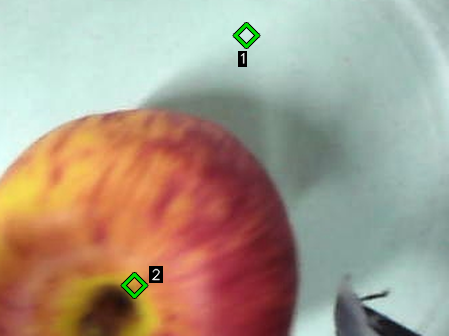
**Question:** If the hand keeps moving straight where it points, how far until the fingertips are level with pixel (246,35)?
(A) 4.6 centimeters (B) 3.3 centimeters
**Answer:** (A)

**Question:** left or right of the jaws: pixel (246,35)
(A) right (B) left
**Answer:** (A)

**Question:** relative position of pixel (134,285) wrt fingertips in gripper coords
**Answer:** 0.2 centimeters to the left / 1.7 centimeters up / 1.9 centimeters back.

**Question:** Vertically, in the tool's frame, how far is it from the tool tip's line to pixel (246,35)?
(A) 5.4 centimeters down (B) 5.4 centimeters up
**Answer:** (B)

